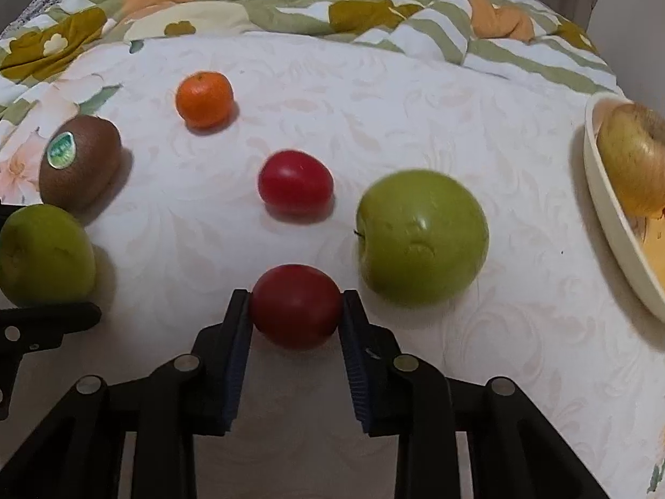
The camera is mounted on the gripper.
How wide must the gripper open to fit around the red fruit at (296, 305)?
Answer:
about 0.032 m
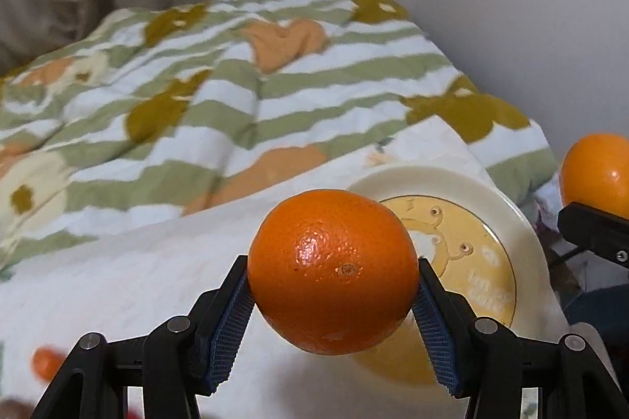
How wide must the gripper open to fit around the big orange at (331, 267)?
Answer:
about 0.053 m
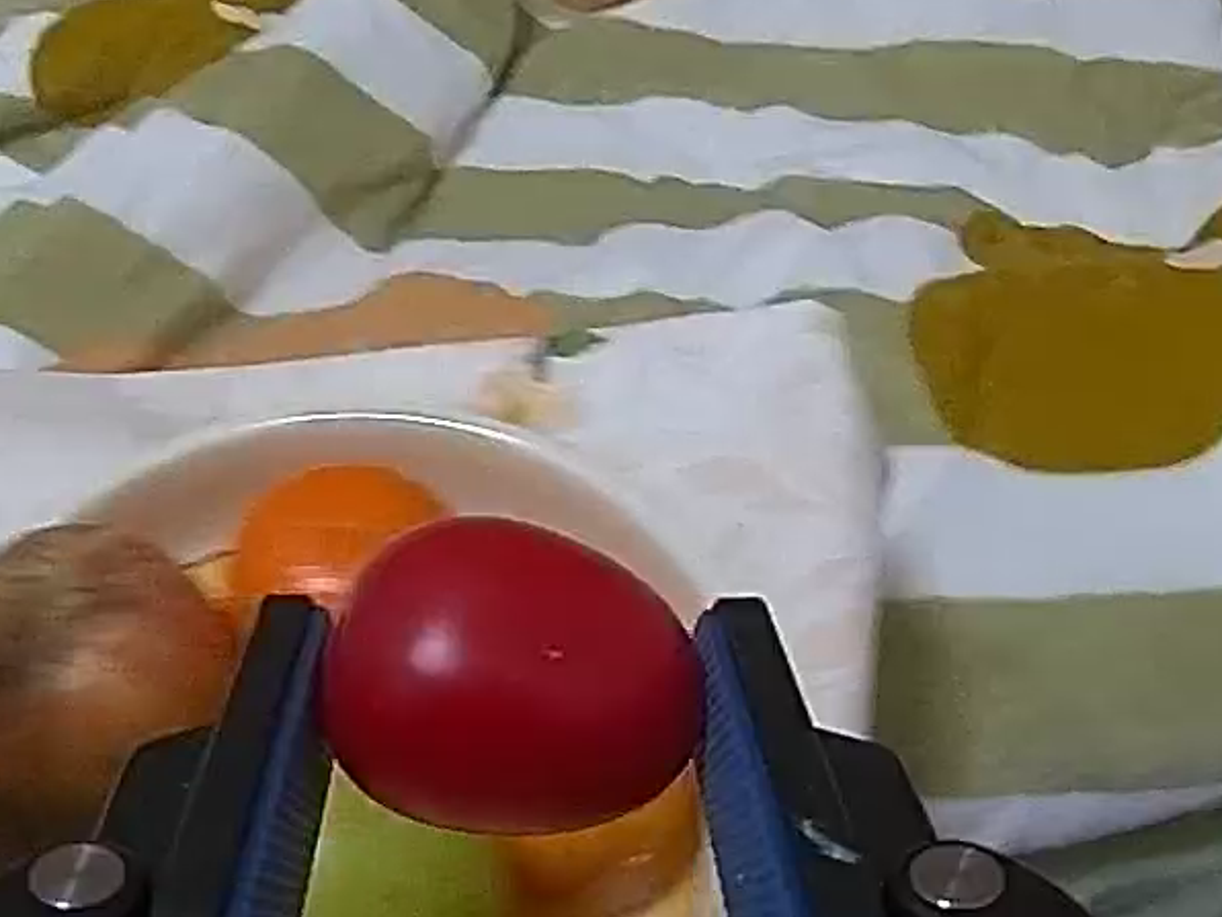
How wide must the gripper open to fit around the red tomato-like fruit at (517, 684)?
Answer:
about 0.034 m
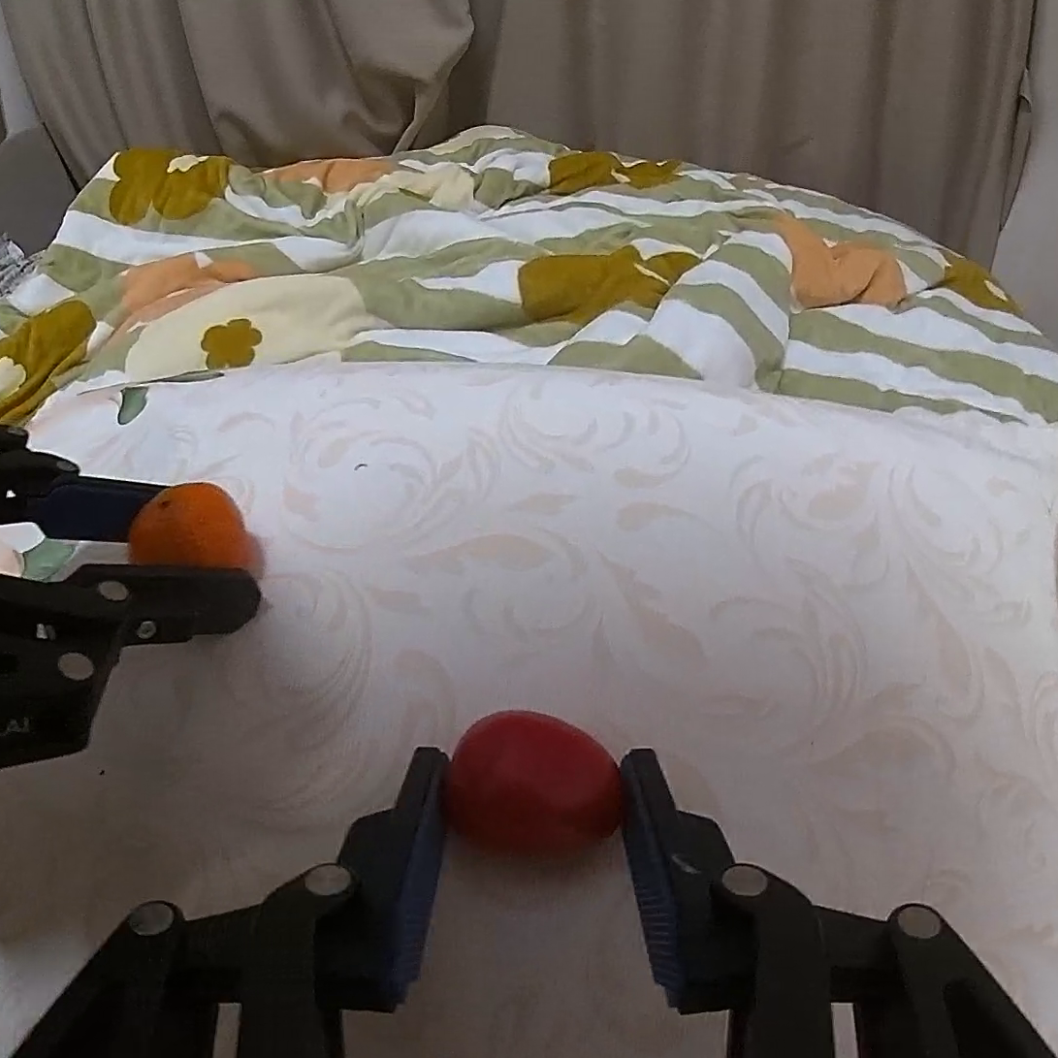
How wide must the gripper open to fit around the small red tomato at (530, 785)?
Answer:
about 0.033 m
